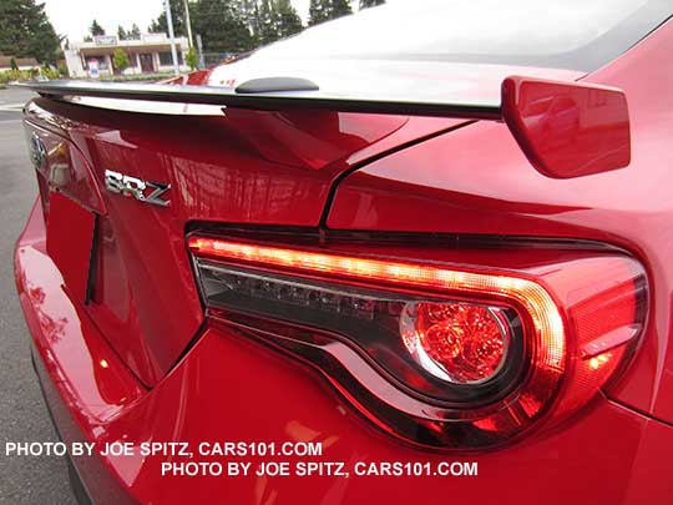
* **d(the spot at (x=253, y=393), the brz badge at pixel (x=136, y=188)):** 31 centimetres
* **the brz badge at pixel (x=136, y=188) depth:** 99 centimetres
* **the spot at (x=107, y=314) depth from viewpoint:** 122 centimetres
* **the spot at (x=253, y=393) depth estimate:** 90 centimetres
